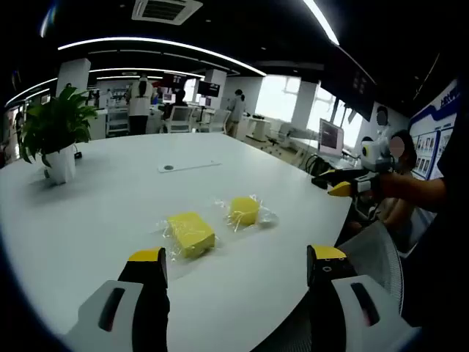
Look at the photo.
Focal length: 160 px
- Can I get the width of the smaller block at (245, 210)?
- 7.5 cm
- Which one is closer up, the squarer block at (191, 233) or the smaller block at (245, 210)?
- The squarer block
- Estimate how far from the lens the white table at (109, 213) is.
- 28.4 cm
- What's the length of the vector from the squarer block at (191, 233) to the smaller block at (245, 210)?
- 15.0 cm
